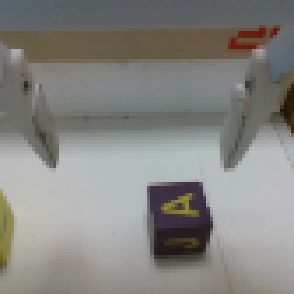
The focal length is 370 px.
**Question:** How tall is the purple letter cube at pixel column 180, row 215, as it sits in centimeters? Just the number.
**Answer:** 3.5

